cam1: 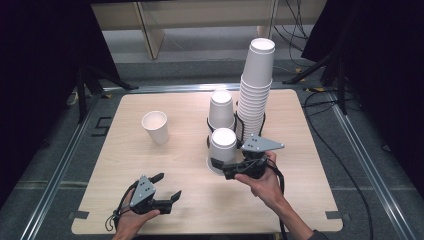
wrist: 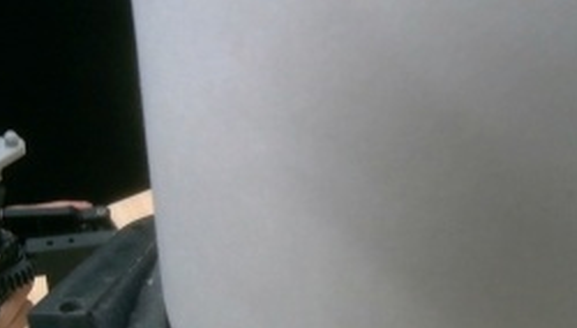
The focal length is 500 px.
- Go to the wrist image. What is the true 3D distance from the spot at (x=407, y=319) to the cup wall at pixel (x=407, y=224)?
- Roughly 11 millimeters
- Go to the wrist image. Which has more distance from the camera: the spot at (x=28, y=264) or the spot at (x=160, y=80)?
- The spot at (x=28, y=264)
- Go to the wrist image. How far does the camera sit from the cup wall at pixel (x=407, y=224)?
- Roughly 46 millimeters
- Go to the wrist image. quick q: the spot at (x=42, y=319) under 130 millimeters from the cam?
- Yep
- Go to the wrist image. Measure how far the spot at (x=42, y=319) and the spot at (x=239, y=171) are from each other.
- Roughly 35 millimeters
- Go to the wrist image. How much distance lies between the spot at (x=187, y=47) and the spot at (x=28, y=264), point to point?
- Roughly 247 millimeters
